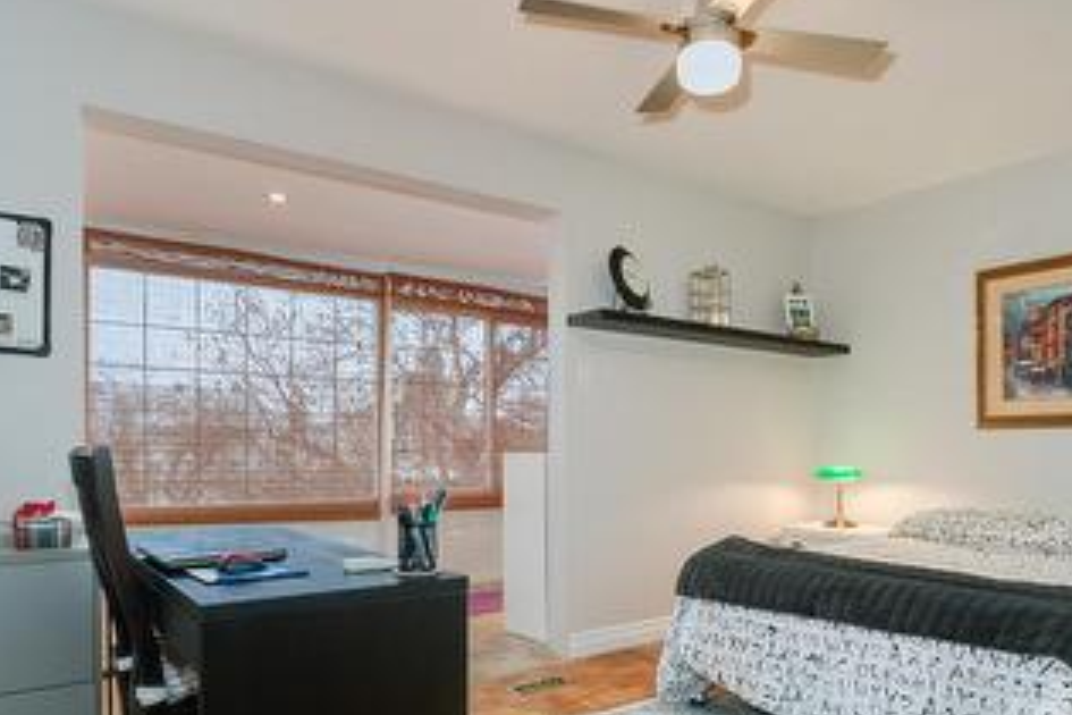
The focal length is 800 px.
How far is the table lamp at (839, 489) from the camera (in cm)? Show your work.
Opposite edges: (837, 465), (837, 529)
Real size ≈ 37.5 cm
Size in pixels = 529 - 465 = 64 px
Depth = focal length * real size / size in pixels = 800 * 37.5 / 64 = 468.8 cm
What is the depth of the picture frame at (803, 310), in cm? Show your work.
Opposite edges: (797, 282), (806, 338)
Real size ≈ 35.0 cm
Size in pixels = sqrt((806 - 797)^2 + (338 - 282)^2) = 57 px
Depth = focal length * real size / size in pixels = 800 * 35.0 / 57 = 491.2 cm
